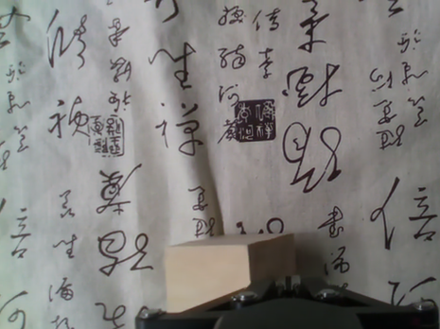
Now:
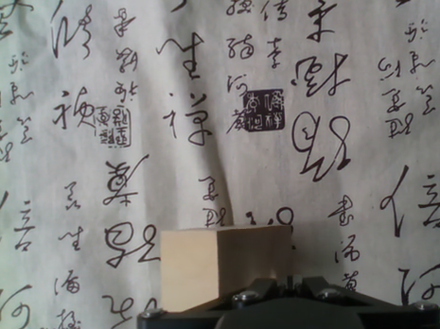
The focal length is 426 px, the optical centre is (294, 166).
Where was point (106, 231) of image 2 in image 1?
[99, 239]
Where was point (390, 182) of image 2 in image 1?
[380, 194]
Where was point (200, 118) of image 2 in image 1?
[190, 128]
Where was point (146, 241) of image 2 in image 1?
[138, 250]
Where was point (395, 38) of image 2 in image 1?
[387, 48]
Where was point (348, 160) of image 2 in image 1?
[339, 171]
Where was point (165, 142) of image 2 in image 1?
[157, 151]
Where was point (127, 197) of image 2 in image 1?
[120, 205]
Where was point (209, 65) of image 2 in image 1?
[201, 75]
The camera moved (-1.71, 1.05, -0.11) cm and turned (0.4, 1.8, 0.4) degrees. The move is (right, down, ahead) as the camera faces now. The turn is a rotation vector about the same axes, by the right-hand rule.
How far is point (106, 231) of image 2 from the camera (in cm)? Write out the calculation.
Match in image 1: (99, 239)
Lens distortion: small
With the camera's turn undone = (99, 239) rotated by (-0.4, -1.8, -0.4) degrees = (83, 245)
Shift in x = 83 − 106 = -23 px
Pixels from centre = 83 − 294 = -211 px
Depth = (focal length × move right − pixels from centre × move ahead) / shift = (426 × (-1.71) − (-211) × (-0.11)) / (-23) = (-728.46 − 23.21) / (-23) = -751.67 / (-23) = 32.7 cm
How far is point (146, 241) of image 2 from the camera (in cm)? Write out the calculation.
Match in image 1: (138, 250)
Lens distortion: small
With the camera's turn undone = (138, 250) rotated by (-0.4, -1.8, -0.4) degrees = (123, 255)
Shift in x = 123 − 146 = -23 px
Pixels from centre = 123 − 294 = -171 px
Depth = (focal length × move right − pixels from centre × move ahead) / shift = (426 × (-1.71) − (-171) × (-0.11)) / (-23) = (-728.46 − 18.81) / (-23) = -747.27 / (-23) = 32.5 cm
